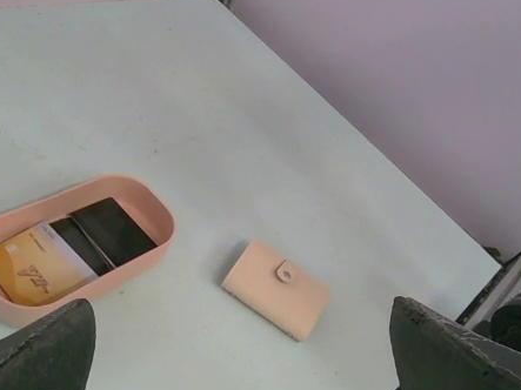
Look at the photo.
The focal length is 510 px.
> length the card holder seen at <267, 281> please
1. 0.106 m
2. 0.173 m
1. 0.106 m
> how far away is the card holder seen at <267, 281> from the camera in this shot
1. 1.176 m
2. 0.247 m
3. 0.539 m
3. 0.539 m
